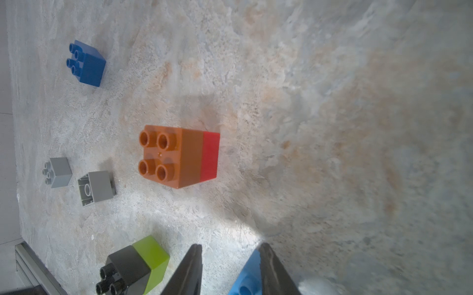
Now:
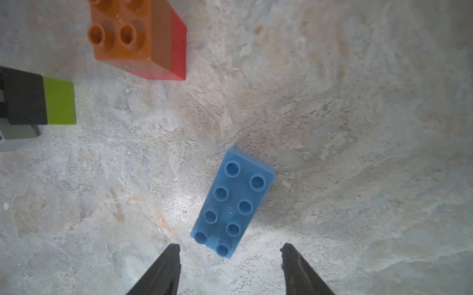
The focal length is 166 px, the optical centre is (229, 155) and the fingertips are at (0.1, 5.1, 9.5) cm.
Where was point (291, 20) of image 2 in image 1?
[322, 139]
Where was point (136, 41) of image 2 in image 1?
[168, 175]
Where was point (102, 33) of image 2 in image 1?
[146, 166]
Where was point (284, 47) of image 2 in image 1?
[314, 165]
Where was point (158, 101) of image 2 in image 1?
[193, 190]
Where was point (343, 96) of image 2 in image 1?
[393, 234]
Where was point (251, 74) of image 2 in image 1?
[277, 185]
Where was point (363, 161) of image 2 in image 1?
out of view
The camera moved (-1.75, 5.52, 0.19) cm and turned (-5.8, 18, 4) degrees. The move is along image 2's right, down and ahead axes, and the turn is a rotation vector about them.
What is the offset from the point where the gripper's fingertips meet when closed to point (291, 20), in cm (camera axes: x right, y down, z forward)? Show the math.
Match in image 1: (322, 139)
Lens distortion: small
Without the rotation = (322, 139) rotated by (5.8, -18, -4) degrees = (261, 120)
Parallax in y = 120 - 20 = 100 px
Pixels from centre = 120 - 155 = -35 px
Depth = (focal length * move down - pixels from centre * move ahead) / parallax = (166 * 5.52 - (-35) * 0.19) / 100 = (916.32 - (-6.65)) / 100 = 922.97 / 100 = 9.2 cm
Right of the camera ≈ 3.4 cm
Down from the camera ≈ -7.0 cm
Offset = (right, down, depth) - fingertips = (3.4, -7.0, 9.2) - (0.1, 5.1, 9.5) = (3.3, -12.1, -0.3) cm
Would the fingertips close on that exact spot? no
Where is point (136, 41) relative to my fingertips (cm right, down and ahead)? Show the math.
Match in image 1: (168, 175)
Lens distortion: small
Without the rotation = (168, 175) rotated by (5.8, -18, -4) degrees = (101, 167)
Parallax in y = 167 - 41 = 126 px
Pixels from centre = 167 - 155 = 12 px
Depth = (focal length * move down - pixels from centre * move ahead) / parallax = (166 * 5.52 - 12 * 0.19) / 126 = (916.32 - 2.28) / 126 = 914.04 / 126 = 7.3 cm
Right of the camera ≈ -4.0 cm
Down from the camera ≈ -4.7 cm
Offset = (right, down, depth) - fingertips = (-4.0, -4.7, 7.3) - (0.1, 5.1, 9.5) = (-4.1, -9.8, -2.2) cm
Would the fingertips close on that exact spot? no
